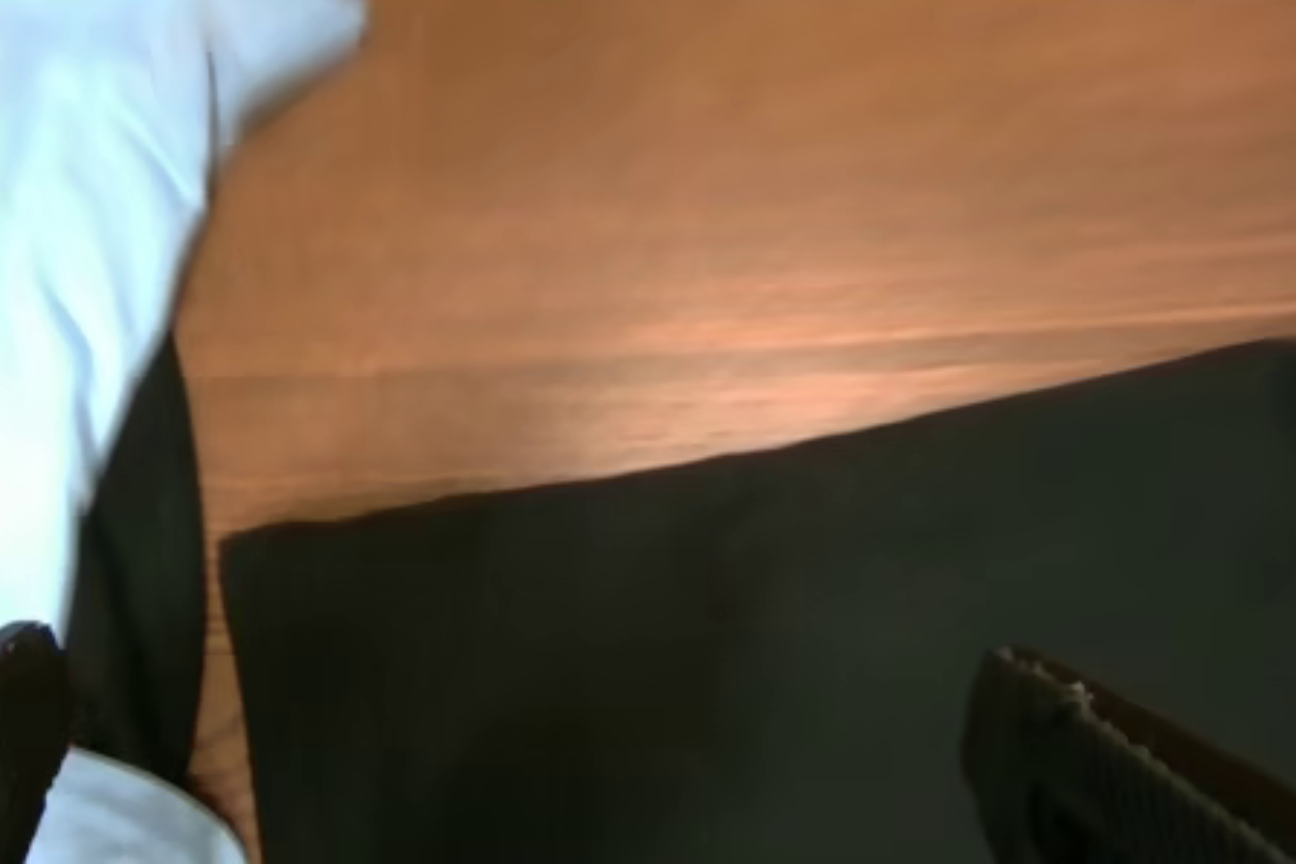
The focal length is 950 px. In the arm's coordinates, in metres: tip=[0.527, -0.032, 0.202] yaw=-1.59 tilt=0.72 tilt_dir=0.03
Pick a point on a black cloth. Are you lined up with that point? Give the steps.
Black cloth: pixel (621, 671)
Going straight down, the gripper lands at: (547, 625)
Error right in the picture: about 0.022 m
Error up in the picture: about -0.014 m
Picture right, in the arm's axes = (cos(yaw), sin(yaw)) = (cos(-1.59), sin(-1.59)) = (-0.019, -1.000)
Picture up, in the arm's axes = (-sin(yaw), cos(yaw)) = (1.000, -0.019)
Move = error right * picture right + error up * picture up = 0.022 * (-0.019, -1.000) + (-0.014) * (1.000, -0.019) = (-0.014, -0.022) m
New position = tip + move = (0.527, -0.032) + (-0.014, -0.022) = (0.513, -0.054) m
Length of the move = sqrt((-0.014)^2 + (-0.022)^2) = 0.026 m
Lined up (within 0.02 m)? 0.026 >= 0.02, so no
